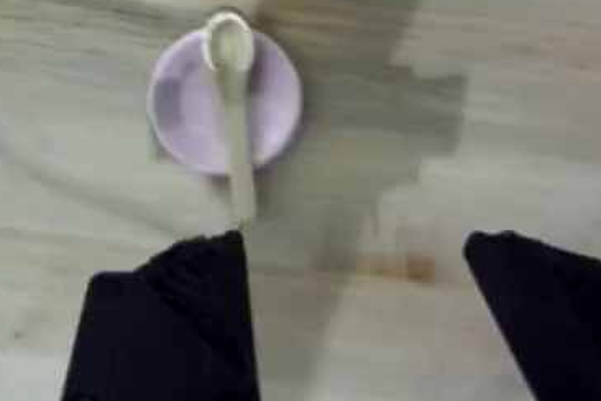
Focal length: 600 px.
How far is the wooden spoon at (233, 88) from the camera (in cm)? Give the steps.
True span ≈ 10.9 cm
Opposite edges: (224, 10), (250, 219)
Apparent span = √((250 − 224)² + (219 − 10)²) = 211 px
Distance from the camera = focal length × true span ÷ apparent span = 600 × 10.9 ÷ 211 = 31.0 cm
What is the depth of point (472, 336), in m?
0.385
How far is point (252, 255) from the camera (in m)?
0.357
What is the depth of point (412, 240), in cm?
35.7
